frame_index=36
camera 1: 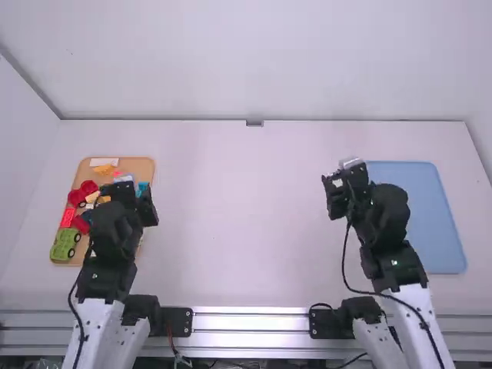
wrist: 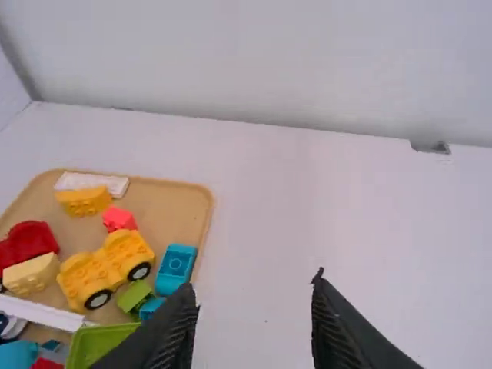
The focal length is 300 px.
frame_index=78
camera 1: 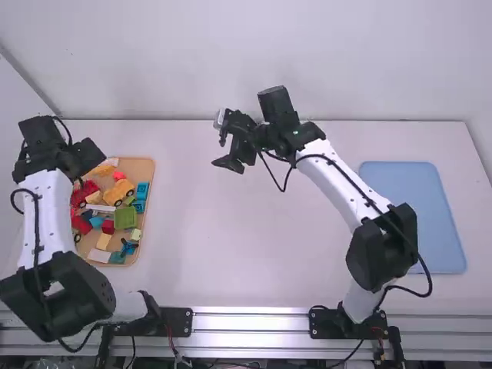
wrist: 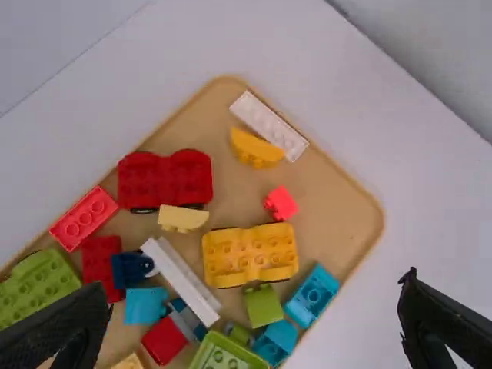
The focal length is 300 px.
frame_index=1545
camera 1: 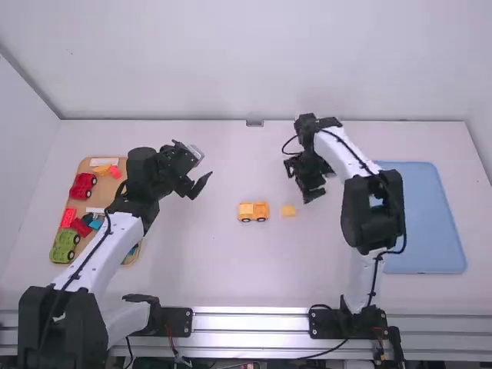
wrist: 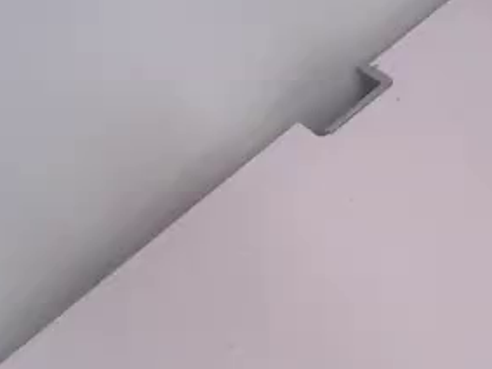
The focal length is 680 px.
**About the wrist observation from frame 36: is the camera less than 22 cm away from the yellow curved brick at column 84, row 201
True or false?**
False.

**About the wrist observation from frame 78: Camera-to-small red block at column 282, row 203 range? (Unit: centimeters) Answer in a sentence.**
The range from the camera to the small red block at column 282, row 203 is 31.3 cm.

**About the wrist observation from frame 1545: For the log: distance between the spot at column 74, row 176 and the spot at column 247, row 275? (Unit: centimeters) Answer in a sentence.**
The distance from the spot at column 74, row 176 to the spot at column 247, row 275 is 12.7 cm.

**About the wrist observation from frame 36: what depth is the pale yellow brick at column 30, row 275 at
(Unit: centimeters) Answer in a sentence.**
Measured from the camera, the pale yellow brick at column 30, row 275 is 31.7 cm away.

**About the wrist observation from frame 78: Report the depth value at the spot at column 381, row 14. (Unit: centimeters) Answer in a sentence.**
The distance between the camera and the spot at column 381, row 14 comes out to 39.7 cm.

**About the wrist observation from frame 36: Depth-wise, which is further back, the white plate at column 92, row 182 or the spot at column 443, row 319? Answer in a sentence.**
Measured from the camera, the farther of the white plate at column 92, row 182 and the spot at column 443, row 319 is the white plate at column 92, row 182.

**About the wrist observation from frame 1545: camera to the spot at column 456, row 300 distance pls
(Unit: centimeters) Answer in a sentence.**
The distance between the lens and the spot at column 456, row 300 is 34.1 cm.

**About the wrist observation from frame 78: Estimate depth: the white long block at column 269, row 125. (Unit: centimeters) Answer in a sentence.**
The depth of the white long block at column 269, row 125 is 34.8 cm.

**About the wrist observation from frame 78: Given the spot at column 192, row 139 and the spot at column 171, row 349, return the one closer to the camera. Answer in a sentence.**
Comparing the spot at column 192, row 139 and the spot at column 171, row 349, the smaller distance from the camera belongs to the spot at column 171, row 349.

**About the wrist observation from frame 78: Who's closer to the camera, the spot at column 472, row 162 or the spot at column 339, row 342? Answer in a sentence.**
From the camera's viewpoint, the closer of the spot at column 472, row 162 and the spot at column 339, row 342 is the spot at column 339, row 342.

